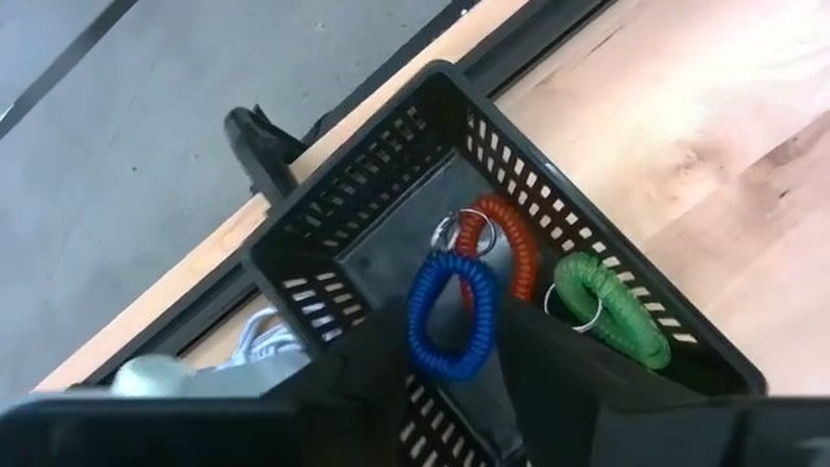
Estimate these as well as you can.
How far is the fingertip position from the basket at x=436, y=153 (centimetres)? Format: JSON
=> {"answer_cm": 10.2}
